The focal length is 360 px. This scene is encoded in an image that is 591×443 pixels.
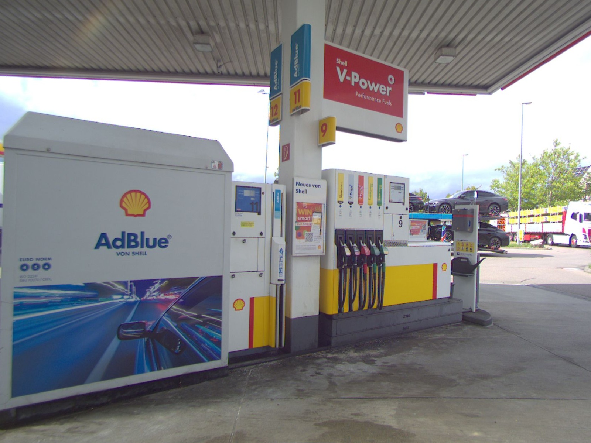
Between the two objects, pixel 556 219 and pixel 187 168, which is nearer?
pixel 187 168

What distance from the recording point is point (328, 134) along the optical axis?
419 cm

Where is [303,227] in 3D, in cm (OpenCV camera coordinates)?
(9, 7, 425)

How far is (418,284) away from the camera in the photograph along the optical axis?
5204 millimetres

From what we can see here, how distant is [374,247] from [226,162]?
7.17 feet

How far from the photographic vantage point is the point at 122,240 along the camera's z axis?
3.15 metres

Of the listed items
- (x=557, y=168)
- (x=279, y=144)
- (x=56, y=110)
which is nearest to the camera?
(x=56, y=110)

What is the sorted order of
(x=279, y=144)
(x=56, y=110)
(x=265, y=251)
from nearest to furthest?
(x=56, y=110) → (x=265, y=251) → (x=279, y=144)

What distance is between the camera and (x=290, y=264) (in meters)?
4.22

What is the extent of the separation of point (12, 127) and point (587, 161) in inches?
3438

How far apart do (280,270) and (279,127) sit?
1661 millimetres

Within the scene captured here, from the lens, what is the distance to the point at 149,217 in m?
3.27

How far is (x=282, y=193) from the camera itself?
4333 mm

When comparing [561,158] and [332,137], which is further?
[561,158]

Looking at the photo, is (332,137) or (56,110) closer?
(56,110)

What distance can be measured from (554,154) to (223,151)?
6634cm

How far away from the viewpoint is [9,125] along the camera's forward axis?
2.77 meters

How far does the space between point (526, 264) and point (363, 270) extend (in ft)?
46.6

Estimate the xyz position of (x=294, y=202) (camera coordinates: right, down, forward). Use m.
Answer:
(0.00, -0.21, 4.20)

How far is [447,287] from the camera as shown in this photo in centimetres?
562

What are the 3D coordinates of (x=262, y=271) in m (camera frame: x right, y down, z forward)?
(-0.36, 0.52, 3.99)

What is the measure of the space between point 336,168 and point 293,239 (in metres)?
1.01

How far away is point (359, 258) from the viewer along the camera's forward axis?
4640 millimetres
